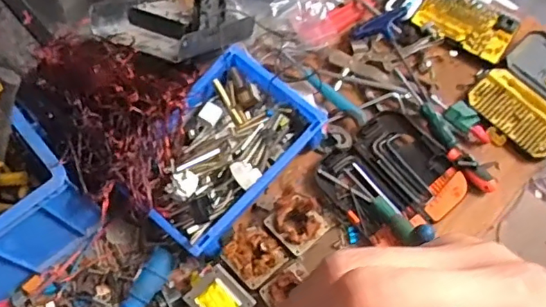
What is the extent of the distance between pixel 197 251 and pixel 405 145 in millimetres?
420

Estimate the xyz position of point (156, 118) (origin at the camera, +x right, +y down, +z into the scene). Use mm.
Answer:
(-178, -52, 860)

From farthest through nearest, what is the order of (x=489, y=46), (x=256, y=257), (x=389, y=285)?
(x=489, y=46) > (x=256, y=257) > (x=389, y=285)

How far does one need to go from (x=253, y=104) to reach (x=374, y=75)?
25.4 cm

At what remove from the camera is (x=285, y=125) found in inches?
35.37

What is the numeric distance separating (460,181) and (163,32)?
23.16 inches

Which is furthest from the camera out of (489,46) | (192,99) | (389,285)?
(489,46)

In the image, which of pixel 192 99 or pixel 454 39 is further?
pixel 454 39

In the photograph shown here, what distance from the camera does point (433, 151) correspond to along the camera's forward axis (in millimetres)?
924

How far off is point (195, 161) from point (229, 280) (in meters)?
0.203

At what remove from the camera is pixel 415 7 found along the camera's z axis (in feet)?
3.478

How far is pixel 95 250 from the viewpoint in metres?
0.915

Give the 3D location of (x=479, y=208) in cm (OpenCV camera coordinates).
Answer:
(37.0, 9.7, 89.0)

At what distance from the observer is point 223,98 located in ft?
3.021

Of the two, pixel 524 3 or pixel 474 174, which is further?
pixel 524 3

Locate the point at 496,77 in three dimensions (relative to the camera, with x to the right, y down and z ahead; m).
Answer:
(0.432, -0.146, 0.980)

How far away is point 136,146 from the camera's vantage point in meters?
0.849

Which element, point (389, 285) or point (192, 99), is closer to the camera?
point (389, 285)

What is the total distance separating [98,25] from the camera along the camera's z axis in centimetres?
94.5

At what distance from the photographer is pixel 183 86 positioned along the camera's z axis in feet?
2.921

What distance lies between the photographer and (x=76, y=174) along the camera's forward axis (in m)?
0.789

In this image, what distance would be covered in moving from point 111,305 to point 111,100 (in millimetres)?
332

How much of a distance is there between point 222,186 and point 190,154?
7.9cm
